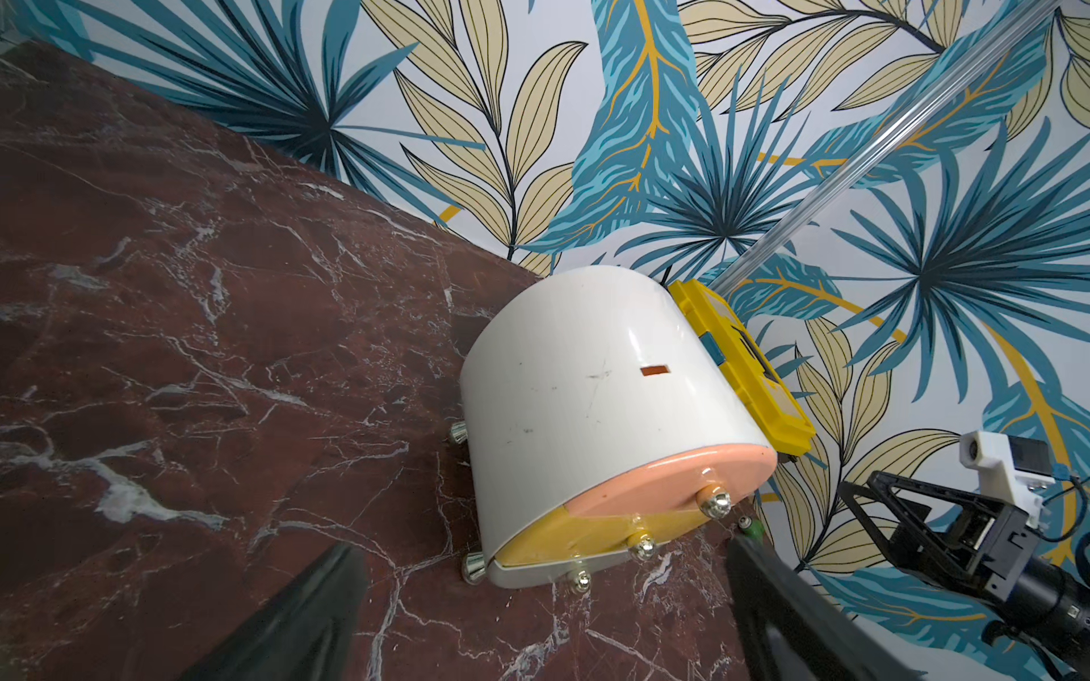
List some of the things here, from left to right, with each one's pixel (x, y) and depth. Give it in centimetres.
1. white cylindrical container: [595, 413], 24.6 cm
2. yellow plastic case: [771, 404], 62.2 cm

